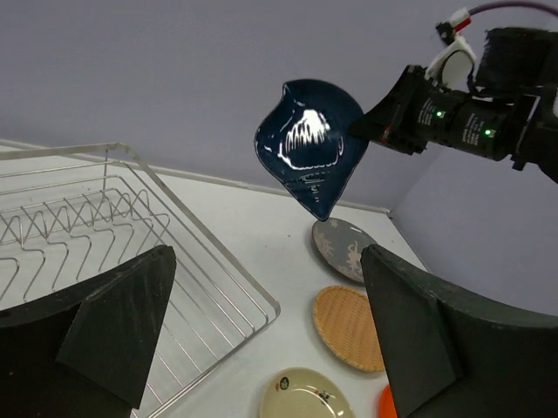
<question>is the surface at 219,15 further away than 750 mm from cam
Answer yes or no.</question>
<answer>No.</answer>
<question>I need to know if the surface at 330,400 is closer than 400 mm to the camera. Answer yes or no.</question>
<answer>No.</answer>
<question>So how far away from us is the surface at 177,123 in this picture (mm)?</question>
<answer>Approx. 722 mm.</answer>
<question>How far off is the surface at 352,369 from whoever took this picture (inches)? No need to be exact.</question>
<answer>Approx. 22 in.</answer>
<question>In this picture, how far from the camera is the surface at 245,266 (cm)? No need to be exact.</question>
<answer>Approx. 64 cm.</answer>
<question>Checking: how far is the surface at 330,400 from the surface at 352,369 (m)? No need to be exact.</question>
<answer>Approx. 0.08 m.</answer>
